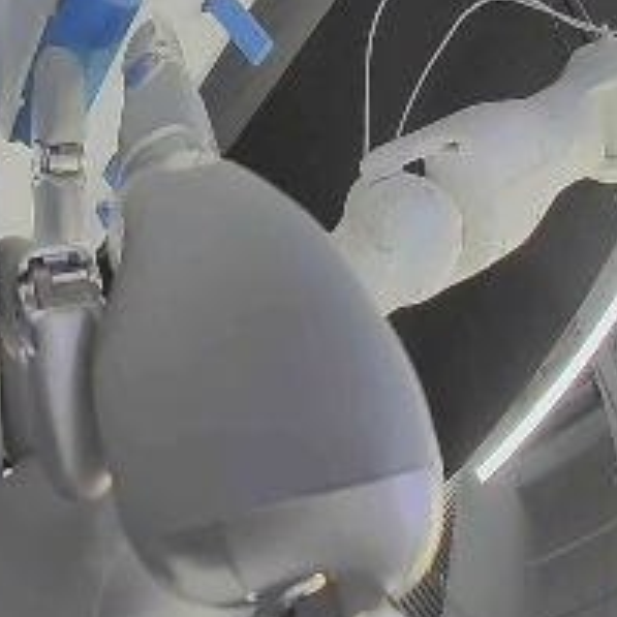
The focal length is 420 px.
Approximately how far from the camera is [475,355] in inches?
43.42

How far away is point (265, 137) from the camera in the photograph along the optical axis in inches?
31.97

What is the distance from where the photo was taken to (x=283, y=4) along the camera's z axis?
15.39 inches

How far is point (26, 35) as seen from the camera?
0.092 meters

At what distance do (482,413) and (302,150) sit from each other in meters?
0.762

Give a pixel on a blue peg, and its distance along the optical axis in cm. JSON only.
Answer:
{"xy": [85, 20], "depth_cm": 9.7}

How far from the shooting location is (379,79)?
71.1 centimetres

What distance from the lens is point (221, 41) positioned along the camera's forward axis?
0.966 feet

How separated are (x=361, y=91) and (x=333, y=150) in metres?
0.102

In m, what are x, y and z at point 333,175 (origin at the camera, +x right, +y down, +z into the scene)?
(0.053, -0.201, 0.809)

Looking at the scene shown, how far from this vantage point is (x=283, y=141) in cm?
80.4

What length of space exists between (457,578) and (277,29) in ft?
6.795

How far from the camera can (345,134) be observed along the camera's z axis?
0.761m

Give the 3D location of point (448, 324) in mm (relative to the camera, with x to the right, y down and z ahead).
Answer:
(350, 40, 1074)
